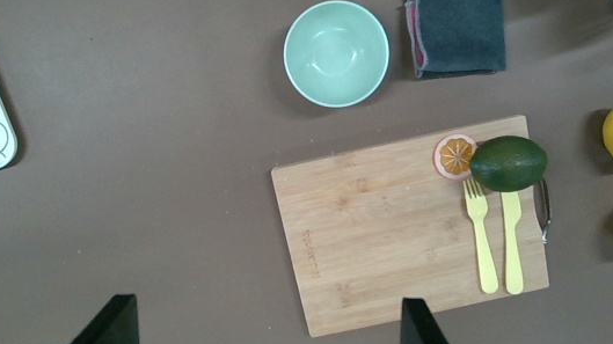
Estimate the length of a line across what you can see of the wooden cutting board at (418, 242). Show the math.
Real size ≈ 23.3 cm
Edge pixels: (397, 142), (433, 309)
Size in the image = √((433 − 397)² + (309 − 142)²) = 171 px
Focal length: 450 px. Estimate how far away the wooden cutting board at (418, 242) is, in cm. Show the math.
Depth = focal length × real size ÷ size in the image = 450 × 23.3 ÷ 171 = 61.3 cm
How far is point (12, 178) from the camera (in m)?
0.585
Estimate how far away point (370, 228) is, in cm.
58.1
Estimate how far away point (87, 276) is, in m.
0.604
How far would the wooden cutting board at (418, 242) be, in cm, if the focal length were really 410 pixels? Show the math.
Depth = focal length × real size ÷ size in the image = 410 × 23.3 ÷ 171 = 55.9 cm
